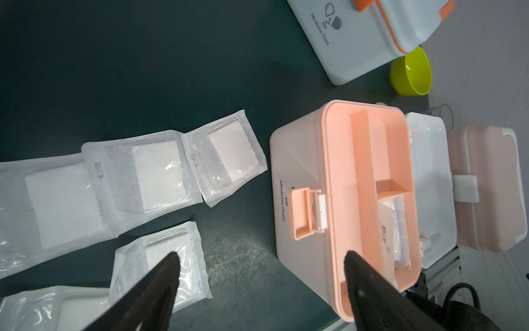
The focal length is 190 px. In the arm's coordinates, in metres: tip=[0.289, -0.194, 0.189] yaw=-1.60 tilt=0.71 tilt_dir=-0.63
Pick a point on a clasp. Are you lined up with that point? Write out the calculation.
Clasp: at (306, 213)
Going straight down, the gripper lands at: (204, 212)
Offset right in the image ≈ 0.084 m
Offset up in the image ≈ 0.008 m
Image right, in the arm's axes = (cos(yaw), sin(yaw)) = (cos(-1.60), sin(-1.60)) = (-0.029, -1.000)
Image up, in the arm's axes = (-sin(yaw), cos(yaw)) = (1.000, -0.029)
Move = offset right × image right + offset up × image up = 0.084 × (-0.029, -1.000) + 0.008 × (1.000, -0.029) = (0.006, -0.084) m
New position = tip + move = (0.289, -0.194) + (0.006, -0.084) = (0.295, -0.278) m
Length of the move = √(0.006² + (-0.084)²) = 0.084 m
Lined up (within 0.02 m)? 0.084 ≥ 0.02, so no
